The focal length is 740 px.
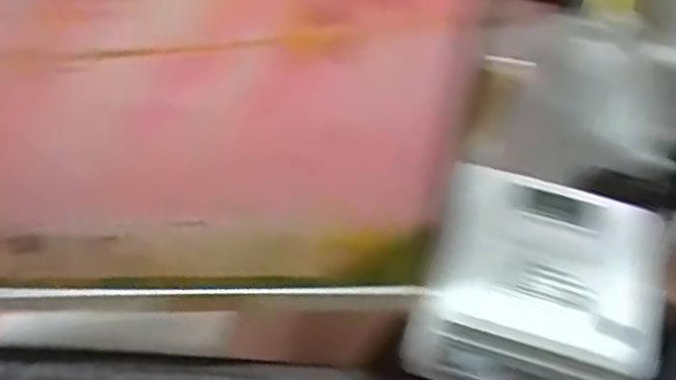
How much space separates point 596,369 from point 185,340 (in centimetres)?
35.1

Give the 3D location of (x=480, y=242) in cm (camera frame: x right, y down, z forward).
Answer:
(11.9, 4.6, 66.1)

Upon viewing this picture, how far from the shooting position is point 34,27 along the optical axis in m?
0.482

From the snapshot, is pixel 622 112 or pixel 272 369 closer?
pixel 272 369

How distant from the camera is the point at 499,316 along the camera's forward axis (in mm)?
650

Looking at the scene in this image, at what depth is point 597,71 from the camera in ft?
2.682

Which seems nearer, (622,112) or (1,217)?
(1,217)

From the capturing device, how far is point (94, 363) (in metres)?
0.655

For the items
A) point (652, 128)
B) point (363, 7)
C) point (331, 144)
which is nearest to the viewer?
point (363, 7)

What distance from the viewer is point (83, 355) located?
2.170ft

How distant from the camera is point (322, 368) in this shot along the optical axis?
0.696 m

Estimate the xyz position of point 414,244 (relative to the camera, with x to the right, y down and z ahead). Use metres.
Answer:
(0.062, 0.046, 0.633)

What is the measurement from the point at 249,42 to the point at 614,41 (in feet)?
1.468

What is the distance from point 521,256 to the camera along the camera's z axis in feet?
2.161

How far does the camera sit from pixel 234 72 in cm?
53.8

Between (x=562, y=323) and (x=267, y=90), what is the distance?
1.036 feet

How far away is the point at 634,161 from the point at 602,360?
9.81 inches

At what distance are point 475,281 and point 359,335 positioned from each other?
12.6cm

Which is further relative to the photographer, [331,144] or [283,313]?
[283,313]

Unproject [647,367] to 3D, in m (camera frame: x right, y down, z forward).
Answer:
(0.243, 0.143, 0.627)

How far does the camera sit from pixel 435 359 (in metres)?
0.665

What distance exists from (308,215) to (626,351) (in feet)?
0.910

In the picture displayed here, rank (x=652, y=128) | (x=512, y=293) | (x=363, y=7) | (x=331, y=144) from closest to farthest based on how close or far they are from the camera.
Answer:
(x=363, y=7) → (x=331, y=144) → (x=512, y=293) → (x=652, y=128)
